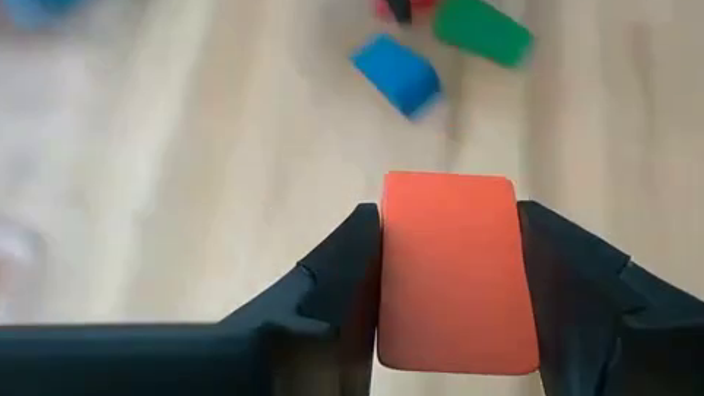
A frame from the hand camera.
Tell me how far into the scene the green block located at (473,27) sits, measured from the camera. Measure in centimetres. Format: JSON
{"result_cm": 30.8}
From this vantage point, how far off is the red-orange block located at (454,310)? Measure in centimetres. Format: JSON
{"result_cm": 8.6}
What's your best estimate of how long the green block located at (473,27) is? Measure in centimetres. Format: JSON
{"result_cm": 6.3}
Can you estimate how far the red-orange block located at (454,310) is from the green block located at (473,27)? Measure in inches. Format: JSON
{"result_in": 9.9}
